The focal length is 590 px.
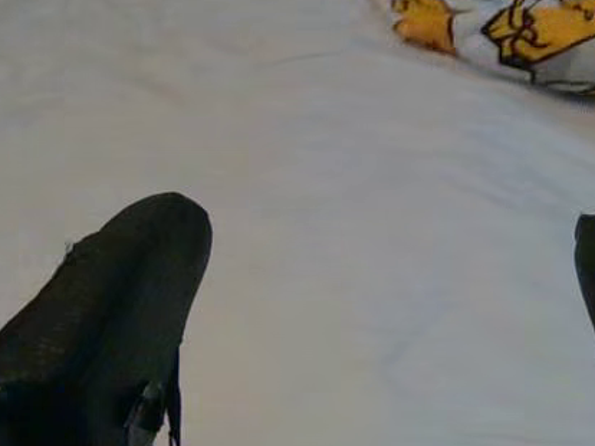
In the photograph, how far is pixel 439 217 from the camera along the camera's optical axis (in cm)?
42.6

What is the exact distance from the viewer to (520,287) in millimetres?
366

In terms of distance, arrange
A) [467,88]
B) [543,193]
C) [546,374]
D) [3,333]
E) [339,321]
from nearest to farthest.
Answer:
[3,333] < [546,374] < [339,321] < [543,193] < [467,88]

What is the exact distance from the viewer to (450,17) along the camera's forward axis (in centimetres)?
59.8

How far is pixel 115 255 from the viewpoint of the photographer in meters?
0.078

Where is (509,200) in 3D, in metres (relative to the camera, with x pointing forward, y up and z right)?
(0.430, 0.016, 0.159)

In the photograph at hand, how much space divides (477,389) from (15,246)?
34.9cm

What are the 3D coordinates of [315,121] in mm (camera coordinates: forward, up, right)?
(558, 96, 18)

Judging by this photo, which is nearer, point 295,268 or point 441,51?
point 295,268

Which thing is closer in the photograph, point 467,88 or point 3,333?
point 3,333

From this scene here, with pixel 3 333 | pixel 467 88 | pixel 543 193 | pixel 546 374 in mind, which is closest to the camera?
pixel 3 333

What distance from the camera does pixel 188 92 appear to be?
2.105ft

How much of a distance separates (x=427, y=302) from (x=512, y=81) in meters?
0.311

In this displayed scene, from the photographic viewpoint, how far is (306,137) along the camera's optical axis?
0.538 m

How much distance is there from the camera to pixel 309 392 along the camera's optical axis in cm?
33.0

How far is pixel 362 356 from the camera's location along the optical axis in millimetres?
343

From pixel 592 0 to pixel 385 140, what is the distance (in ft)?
1.225

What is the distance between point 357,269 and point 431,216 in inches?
3.00

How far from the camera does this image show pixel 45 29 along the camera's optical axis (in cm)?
86.1

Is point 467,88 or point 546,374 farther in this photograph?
point 467,88

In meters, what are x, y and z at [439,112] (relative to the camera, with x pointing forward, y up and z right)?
(0.544, 0.104, 0.134)

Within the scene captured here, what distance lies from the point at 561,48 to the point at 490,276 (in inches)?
10.29

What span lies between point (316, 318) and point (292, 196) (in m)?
0.130
